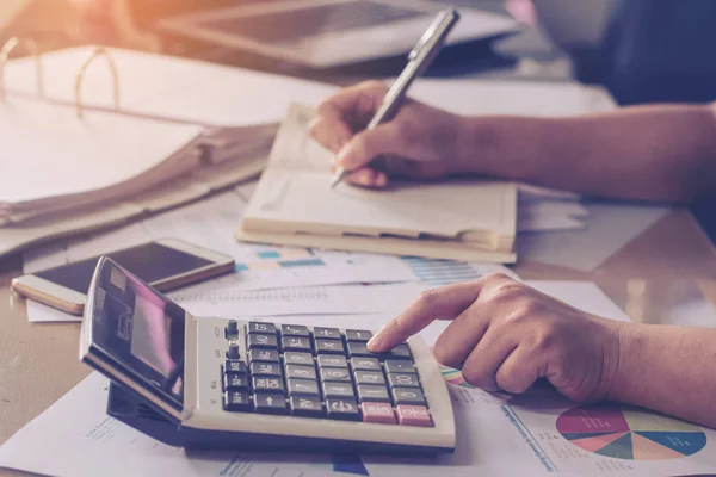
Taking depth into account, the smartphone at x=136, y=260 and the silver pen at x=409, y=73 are 214 mm apart.
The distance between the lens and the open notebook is 786 mm.
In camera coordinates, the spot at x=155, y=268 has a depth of 709 mm.
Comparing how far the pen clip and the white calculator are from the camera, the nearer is the white calculator.
